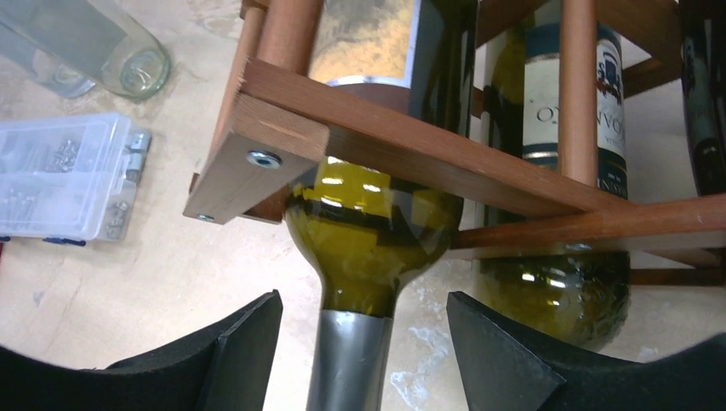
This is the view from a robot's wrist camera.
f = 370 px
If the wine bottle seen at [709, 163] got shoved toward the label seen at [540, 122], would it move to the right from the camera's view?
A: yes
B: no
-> B
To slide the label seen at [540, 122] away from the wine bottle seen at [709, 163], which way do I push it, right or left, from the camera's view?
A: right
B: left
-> B
